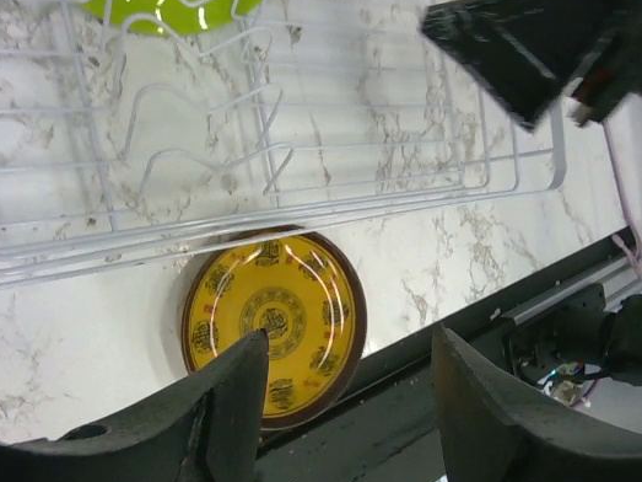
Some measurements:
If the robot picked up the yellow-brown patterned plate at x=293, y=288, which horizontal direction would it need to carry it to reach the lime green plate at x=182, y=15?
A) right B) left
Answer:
B
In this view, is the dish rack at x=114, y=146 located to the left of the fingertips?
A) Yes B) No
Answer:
A
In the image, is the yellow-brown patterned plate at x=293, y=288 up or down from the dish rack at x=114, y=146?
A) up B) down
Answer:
B
